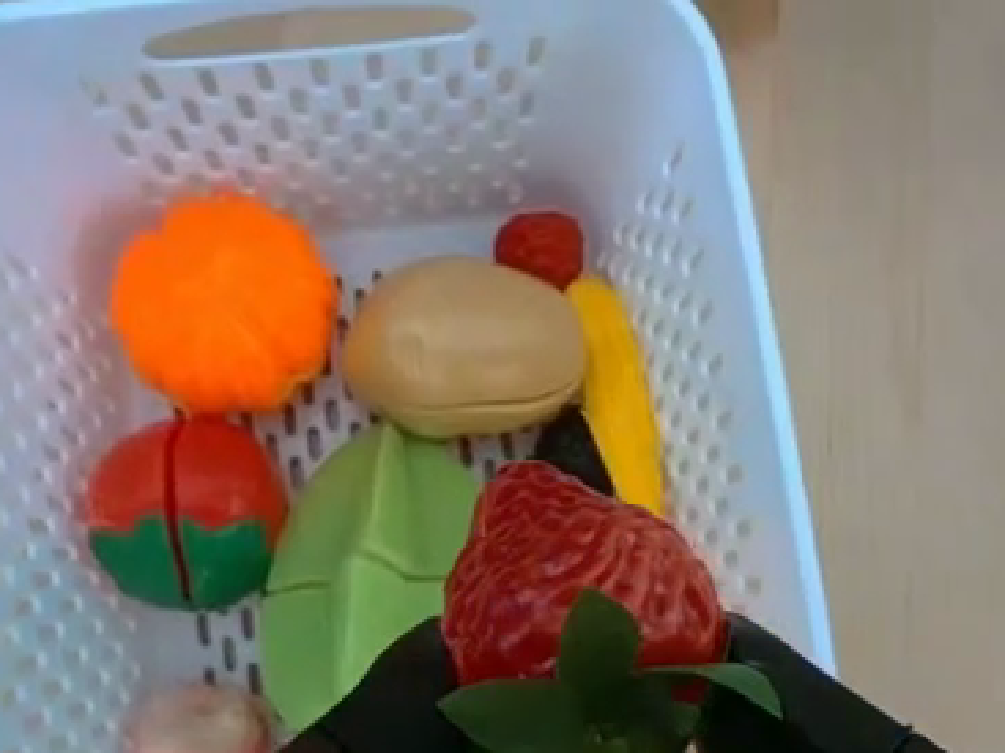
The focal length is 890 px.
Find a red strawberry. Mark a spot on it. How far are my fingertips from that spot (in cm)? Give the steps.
Where the fingertips would meet: pixel (586, 657), depth ≈ 11.0 cm
Red strawberry: pixel (560, 543), depth ≈ 8.8 cm
Ahead = object depth - fingertip depth = 8.8 - 11.0 = -2.2 cm
Right of the fingertips ≈ -0.5 cm
Down from the fingertips ≈ -1.5 cm
Total distance = sqrt(ahead^2 + right^2 + down^2) = sqrt((-2.2)^2 + (-0.5)^2 + (-1.5)^2) = 2.7 cm
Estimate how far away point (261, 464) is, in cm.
19.8
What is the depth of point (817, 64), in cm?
25.6
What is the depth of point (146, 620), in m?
0.215
